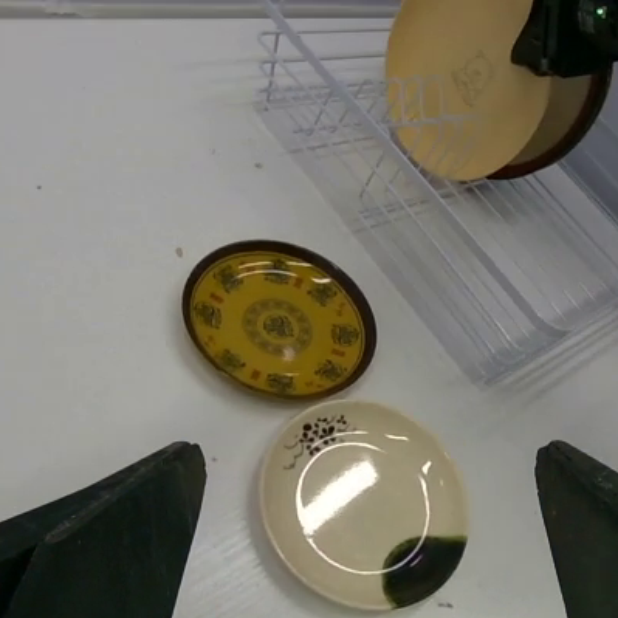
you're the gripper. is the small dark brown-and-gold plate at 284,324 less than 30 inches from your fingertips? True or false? True.
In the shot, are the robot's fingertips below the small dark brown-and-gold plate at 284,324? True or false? True.
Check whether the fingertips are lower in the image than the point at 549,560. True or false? False.
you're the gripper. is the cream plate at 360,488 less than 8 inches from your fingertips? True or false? False.
